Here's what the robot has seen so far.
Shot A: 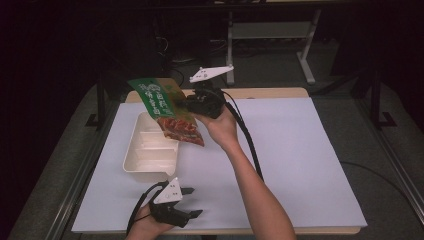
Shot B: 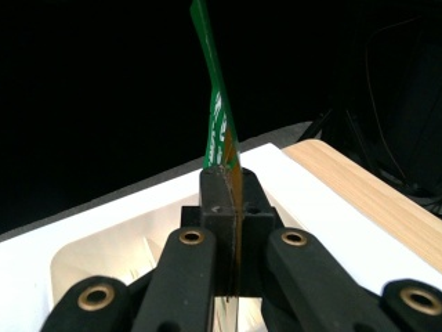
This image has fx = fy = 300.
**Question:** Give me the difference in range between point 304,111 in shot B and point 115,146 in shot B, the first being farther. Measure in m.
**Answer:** 0.509 m

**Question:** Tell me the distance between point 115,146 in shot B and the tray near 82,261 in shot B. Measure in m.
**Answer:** 0.547 m

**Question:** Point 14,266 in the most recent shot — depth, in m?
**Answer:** 0.371 m

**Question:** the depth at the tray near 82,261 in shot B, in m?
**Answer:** 0.305 m

